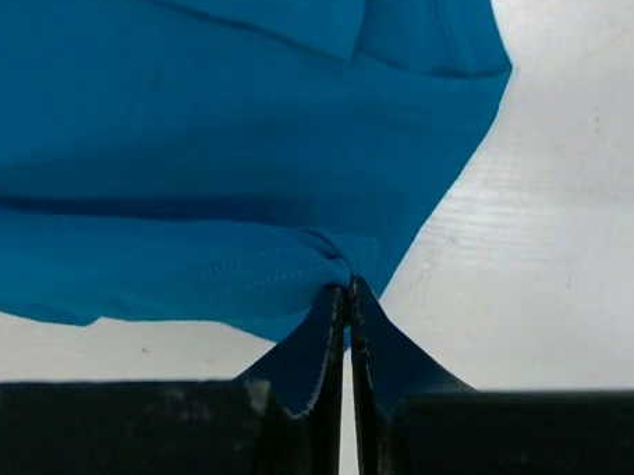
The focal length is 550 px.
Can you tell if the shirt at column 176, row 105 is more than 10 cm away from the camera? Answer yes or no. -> Yes
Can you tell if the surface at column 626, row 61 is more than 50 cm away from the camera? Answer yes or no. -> No
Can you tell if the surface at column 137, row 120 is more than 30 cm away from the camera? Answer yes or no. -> No
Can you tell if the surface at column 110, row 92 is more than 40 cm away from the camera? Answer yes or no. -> No
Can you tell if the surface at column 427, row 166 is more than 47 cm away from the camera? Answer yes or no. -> No
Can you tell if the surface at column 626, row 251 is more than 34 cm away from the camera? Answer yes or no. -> No
